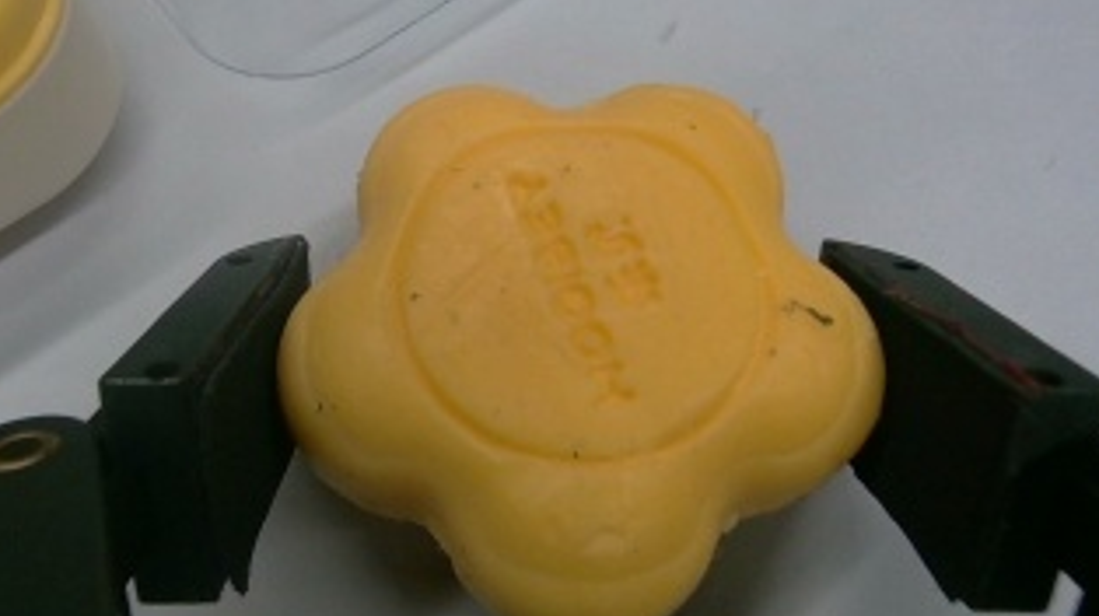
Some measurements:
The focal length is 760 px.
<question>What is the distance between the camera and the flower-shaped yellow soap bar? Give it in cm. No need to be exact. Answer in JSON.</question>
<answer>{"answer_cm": 7}</answer>
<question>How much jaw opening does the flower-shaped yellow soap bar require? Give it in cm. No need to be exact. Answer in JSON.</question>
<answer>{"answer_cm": 5}</answer>
